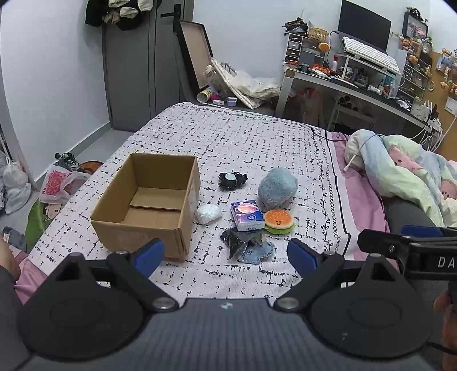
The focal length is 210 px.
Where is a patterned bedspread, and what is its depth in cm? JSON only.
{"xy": [250, 143], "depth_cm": 65.0}
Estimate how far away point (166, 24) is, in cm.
102.9
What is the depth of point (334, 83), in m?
0.712
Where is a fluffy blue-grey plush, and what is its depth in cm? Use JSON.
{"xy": [278, 187], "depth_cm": 38.8}
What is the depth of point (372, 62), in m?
0.736
